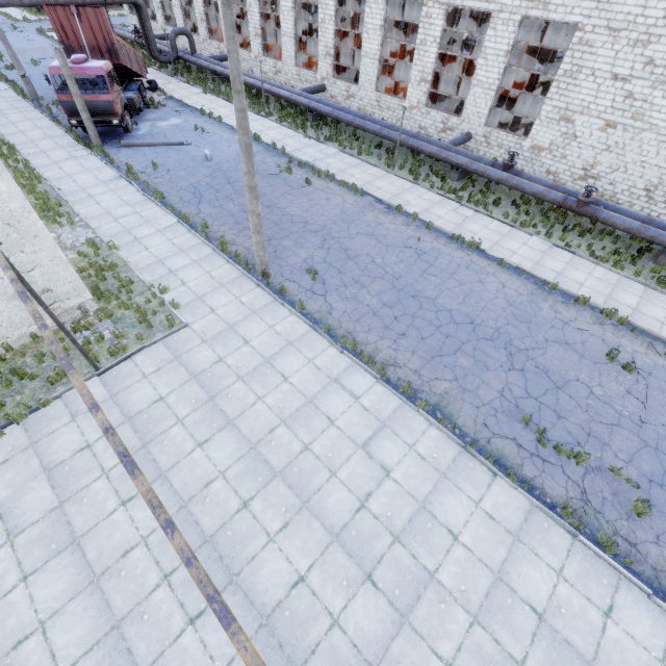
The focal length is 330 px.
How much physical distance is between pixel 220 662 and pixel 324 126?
1120 inches

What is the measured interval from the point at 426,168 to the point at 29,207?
19.7 meters

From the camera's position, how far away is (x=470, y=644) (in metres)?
6.53

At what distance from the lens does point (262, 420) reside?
9.35 m

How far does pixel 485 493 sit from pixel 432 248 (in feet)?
34.5

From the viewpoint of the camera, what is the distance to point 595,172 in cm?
1850

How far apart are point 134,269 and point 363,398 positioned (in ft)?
33.6

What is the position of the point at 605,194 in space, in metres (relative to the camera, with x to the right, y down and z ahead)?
(15.30, -7.81, 18.72)

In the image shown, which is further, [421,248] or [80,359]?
[421,248]

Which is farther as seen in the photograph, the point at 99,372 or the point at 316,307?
the point at 316,307

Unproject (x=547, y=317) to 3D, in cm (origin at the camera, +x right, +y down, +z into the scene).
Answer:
(815, -57, 1263)

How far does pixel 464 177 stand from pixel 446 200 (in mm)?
3417

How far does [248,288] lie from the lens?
1285 cm

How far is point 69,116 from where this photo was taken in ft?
64.4

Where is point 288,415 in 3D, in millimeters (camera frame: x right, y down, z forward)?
(-1261, 2358, 9492)

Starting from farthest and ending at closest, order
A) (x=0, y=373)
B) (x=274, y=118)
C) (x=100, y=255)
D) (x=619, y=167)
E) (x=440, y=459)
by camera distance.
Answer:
(x=274, y=118)
(x=619, y=167)
(x=100, y=255)
(x=0, y=373)
(x=440, y=459)

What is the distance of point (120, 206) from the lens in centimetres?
1620

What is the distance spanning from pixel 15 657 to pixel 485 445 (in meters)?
10.9

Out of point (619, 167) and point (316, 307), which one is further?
point (619, 167)

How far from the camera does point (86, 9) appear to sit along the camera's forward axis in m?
19.0

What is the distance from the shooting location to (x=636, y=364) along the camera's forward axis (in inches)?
445

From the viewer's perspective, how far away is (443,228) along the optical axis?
16.1 metres

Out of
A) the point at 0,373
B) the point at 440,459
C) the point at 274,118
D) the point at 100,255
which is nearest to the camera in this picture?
the point at 440,459
